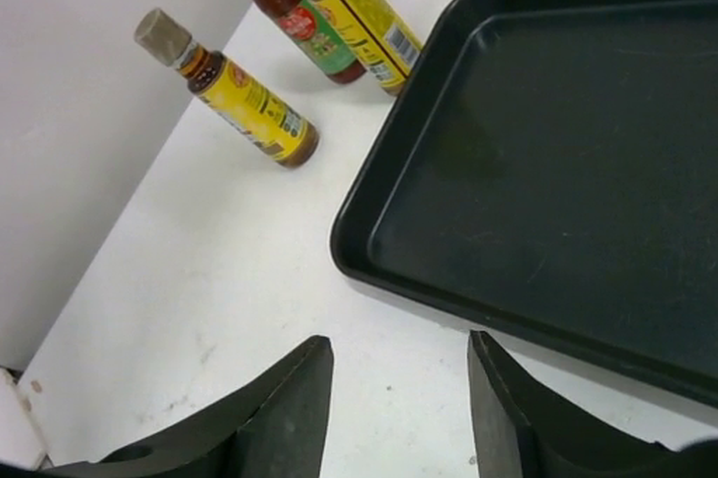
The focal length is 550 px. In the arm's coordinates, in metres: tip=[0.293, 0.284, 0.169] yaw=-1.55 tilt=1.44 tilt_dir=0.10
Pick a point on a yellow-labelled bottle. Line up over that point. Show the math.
Yellow-labelled bottle: pixel (220, 83)
Where the gripper would land: (577, 453)
Error right in the picture ≈ -0.182 m
Error up in the picture ≈ 0.263 m
Picture right, in the arm's axes = (cos(yaw), sin(yaw)) = (cos(-1.55), sin(-1.55)) = (0.021, -1.000)
Picture up, in the arm's axes = (-sin(yaw), cos(yaw)) = (1.000, 0.021)
Move = error right × picture right + error up × picture up = -0.182 × (0.021, -1.000) + 0.263 × (1.000, 0.021) = (0.259, 0.188) m
Target = tip + move = (0.293, 0.284) + (0.259, 0.188) = (0.552, 0.472) m
Distance to move = √(0.259² + 0.188²) = 0.320 m
Already lined up (within 0.02 m)? 0.320 ≥ 0.02, so no
